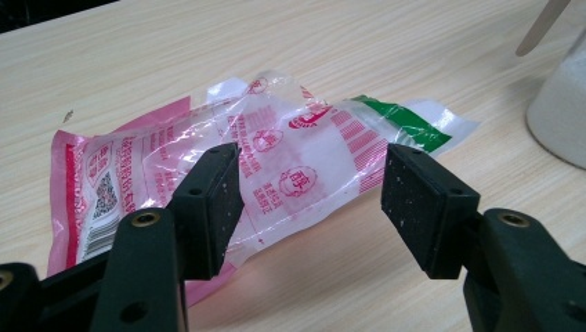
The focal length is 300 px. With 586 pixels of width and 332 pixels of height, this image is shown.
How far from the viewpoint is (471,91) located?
239 mm

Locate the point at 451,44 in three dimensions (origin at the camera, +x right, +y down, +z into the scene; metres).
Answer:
(0.148, -0.114, 0.279)

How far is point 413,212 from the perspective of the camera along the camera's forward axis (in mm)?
88

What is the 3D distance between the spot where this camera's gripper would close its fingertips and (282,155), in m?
0.062

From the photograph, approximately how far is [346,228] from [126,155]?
0.134m

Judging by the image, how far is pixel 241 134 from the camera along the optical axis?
0.176 metres

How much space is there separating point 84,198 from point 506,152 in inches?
10.80

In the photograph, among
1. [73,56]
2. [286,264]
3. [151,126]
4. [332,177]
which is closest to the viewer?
[332,177]

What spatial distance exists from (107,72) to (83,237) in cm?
20.2

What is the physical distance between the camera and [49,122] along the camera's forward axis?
0.258 m

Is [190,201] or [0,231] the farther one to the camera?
[0,231]

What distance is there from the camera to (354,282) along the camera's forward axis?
15.9 centimetres

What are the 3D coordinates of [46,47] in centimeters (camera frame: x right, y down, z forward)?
(-27.9, -13.4, 33.7)

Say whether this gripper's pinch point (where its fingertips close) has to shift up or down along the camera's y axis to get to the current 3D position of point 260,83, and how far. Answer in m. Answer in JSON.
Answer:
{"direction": "up", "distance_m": 0.047}

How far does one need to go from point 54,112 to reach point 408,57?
0.322 m

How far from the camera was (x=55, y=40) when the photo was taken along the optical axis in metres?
0.346

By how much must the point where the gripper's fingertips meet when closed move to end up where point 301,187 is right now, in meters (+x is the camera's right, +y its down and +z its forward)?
(0.000, 0.015, 0.040)

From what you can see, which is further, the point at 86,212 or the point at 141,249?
the point at 86,212

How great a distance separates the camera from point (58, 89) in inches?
11.25

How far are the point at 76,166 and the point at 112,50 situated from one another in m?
0.184

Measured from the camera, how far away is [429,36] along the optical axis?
29.0 cm

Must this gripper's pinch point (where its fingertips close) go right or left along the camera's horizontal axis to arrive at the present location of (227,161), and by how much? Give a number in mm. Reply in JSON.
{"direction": "left", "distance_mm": 25}

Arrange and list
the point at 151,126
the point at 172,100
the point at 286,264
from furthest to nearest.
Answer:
1. the point at 172,100
2. the point at 151,126
3. the point at 286,264

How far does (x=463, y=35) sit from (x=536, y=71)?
7.2 centimetres

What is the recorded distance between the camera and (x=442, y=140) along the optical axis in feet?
0.453

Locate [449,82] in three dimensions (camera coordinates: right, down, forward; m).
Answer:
(0.130, -0.070, 0.248)

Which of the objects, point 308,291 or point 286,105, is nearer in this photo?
point 308,291
